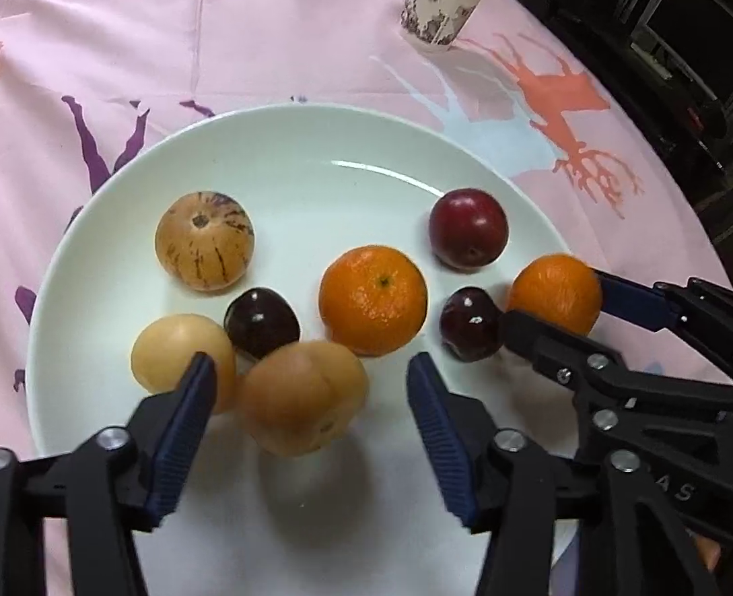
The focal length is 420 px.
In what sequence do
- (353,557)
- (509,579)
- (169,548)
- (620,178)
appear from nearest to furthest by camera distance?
(509,579) < (169,548) < (353,557) < (620,178)

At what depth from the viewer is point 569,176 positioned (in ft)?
0.92

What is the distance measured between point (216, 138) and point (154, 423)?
0.488 feet

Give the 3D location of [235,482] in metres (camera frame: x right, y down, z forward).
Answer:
(-0.048, 0.073, 0.144)

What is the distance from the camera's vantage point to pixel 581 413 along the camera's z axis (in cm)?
10.6

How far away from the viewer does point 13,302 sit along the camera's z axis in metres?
0.14

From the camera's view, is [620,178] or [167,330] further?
[620,178]

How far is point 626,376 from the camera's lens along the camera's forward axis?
4.25 inches

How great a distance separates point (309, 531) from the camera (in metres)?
0.14

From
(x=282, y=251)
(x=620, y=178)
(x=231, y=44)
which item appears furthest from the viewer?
(x=620, y=178)

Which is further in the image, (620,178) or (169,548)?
(620,178)

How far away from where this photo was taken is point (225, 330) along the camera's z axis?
0.485 feet

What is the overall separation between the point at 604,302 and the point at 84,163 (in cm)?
28.5

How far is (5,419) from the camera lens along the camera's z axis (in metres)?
0.12

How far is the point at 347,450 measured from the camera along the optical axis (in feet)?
0.53

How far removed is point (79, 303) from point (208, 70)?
199 millimetres

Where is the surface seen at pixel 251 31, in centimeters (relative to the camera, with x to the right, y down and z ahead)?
(-8.8, -21.5, 27.6)

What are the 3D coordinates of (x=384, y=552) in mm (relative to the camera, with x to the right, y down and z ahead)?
(11, 104, 146)

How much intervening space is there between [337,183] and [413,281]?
78 millimetres

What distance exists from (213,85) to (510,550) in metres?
0.29

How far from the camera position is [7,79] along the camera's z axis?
0.19 m

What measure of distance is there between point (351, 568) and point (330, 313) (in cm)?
10.6

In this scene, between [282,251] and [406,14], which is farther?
[406,14]
